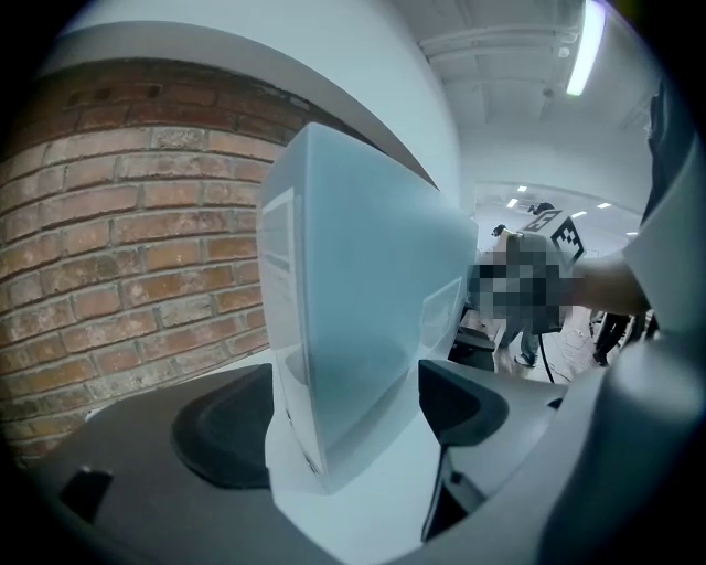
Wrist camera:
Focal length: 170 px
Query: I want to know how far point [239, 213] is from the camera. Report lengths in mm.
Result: Looks like 310 mm.
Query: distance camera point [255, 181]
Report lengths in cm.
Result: Roughly 31.6 cm from the viewpoint.
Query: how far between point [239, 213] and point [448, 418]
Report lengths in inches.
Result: Straight line: 17.1 in.
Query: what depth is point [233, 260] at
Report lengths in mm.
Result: It's about 320 mm away.
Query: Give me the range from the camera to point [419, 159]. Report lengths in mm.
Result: Approximately 644 mm.
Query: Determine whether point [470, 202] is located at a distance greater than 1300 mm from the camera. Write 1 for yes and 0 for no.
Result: 1
